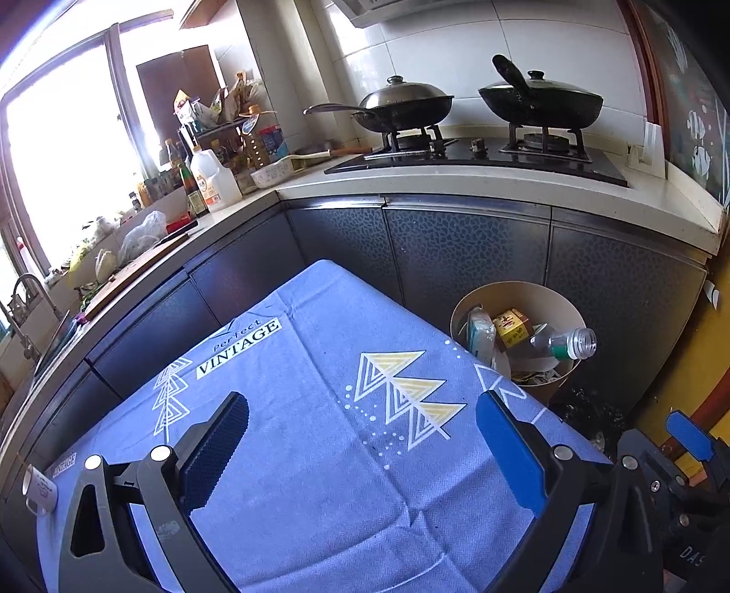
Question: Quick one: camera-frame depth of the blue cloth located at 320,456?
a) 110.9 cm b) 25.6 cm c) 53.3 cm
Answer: b

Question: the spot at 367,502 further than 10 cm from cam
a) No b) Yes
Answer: b

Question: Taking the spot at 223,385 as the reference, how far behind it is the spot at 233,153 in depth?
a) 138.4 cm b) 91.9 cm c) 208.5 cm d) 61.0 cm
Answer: d

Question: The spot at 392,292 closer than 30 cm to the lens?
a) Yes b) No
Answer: b

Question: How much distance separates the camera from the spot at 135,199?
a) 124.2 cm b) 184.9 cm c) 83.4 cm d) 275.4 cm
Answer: c

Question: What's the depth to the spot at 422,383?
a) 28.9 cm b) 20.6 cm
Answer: a

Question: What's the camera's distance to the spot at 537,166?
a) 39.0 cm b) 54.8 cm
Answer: a

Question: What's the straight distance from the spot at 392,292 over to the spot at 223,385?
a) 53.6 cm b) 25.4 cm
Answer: a

